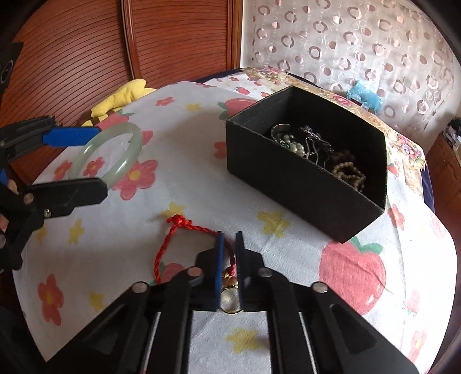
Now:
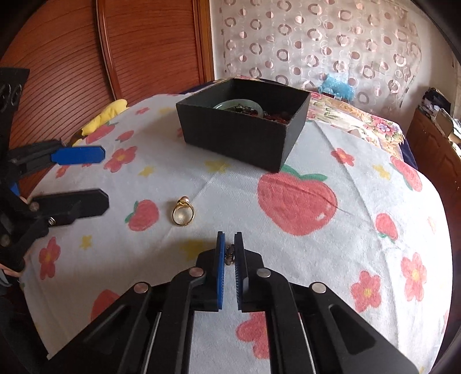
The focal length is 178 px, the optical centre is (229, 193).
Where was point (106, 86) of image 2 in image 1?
[125, 62]
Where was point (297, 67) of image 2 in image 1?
[328, 67]
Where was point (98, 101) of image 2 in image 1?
[114, 77]
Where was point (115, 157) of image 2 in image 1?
[127, 173]
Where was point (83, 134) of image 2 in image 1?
[93, 115]
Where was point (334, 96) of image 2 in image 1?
[362, 105]
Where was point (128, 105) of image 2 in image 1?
[147, 85]
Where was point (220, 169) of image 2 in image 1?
[278, 230]
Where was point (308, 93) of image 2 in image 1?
[382, 135]
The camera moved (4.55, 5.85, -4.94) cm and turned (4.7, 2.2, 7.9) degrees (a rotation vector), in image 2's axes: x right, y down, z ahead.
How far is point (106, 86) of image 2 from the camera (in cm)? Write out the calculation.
Match in image 1: (125, 62)
Lens distortion: too large to triangulate
Depth by eye: about 58.7 cm
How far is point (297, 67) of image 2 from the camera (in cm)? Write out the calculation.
Match in image 1: (328, 67)
Lens distortion: too large to triangulate
Depth by eye: about 141.9 cm
